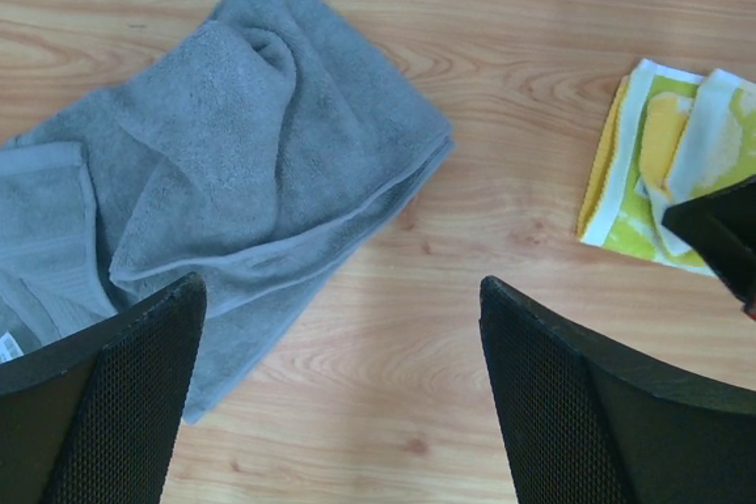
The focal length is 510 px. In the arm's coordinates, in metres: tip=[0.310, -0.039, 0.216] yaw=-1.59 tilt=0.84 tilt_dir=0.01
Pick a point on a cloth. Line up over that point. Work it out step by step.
Cloth: pixel (679, 135)
Where the gripper would land: (354, 243)
Gap right in the picture ~ 0.212 m
Gap up in the picture ~ 0.071 m
Picture right, in the arm's axes = (cos(yaw), sin(yaw)) = (cos(-1.59), sin(-1.59)) = (-0.019, -1.000)
Picture up, in the arm's axes = (-sin(yaw), cos(yaw)) = (1.000, -0.019)
Move = gap right * picture right + gap up * picture up = 0.212 * (-0.019, -1.000) + 0.071 * (1.000, -0.019) = (0.067, -0.213) m
Goal = tip + move = (0.310, -0.039) + (0.067, -0.213) = (0.377, -0.252) m
Distance to move = sqrt(0.067**2 + (-0.213)**2) = 0.223 m
Already lined up (within 0.02 m)? 0.223 >= 0.02, so no
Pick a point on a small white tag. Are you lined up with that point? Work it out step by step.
Small white tag: pixel (3, 348)
Where the gripper would land: (354, 243)
Gap right in the picture ~ -0.249 m
Gap up in the picture ~ -0.078 m
Picture right, in the arm's axes = (cos(yaw), sin(yaw)) = (cos(-1.59), sin(-1.59)) = (-0.019, -1.000)
Picture up, in the arm's axes = (-sin(yaw), cos(yaw)) = (1.000, -0.019)
Move = gap right * picture right + gap up * picture up = -0.249 * (-0.019, -1.000) + (-0.078) * (1.000, -0.019) = (-0.073, 0.250) m
Goal = tip + move = (0.310, -0.039) + (-0.073, 0.250) = (0.237, 0.211) m
Distance to move = sqrt((-0.073)**2 + 0.250**2) = 0.260 m
Lined up (within 0.02 m)? 0.260 >= 0.02, so no
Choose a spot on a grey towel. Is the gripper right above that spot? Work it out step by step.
Grey towel: pixel (241, 165)
Where the gripper would land: (354, 243)
Gap right in the picture ~ -0.062 m
Gap up in the picture ~ 0.047 m
Picture right, in the arm's axes = (cos(yaw), sin(yaw)) = (cos(-1.59), sin(-1.59)) = (-0.019, -1.000)
Picture up, in the arm's axes = (-sin(yaw), cos(yaw)) = (1.000, -0.019)
Move = gap right * picture right + gap up * picture up = -0.062 * (-0.019, -1.000) + 0.047 * (1.000, -0.019) = (0.048, 0.061) m
Goal = tip + move = (0.310, -0.039) + (0.048, 0.061) = (0.358, 0.022) m
Distance to move = sqrt(0.048**2 + 0.061**2) = 0.078 m
Lined up (within 0.02 m)? 0.078 >= 0.02, so no
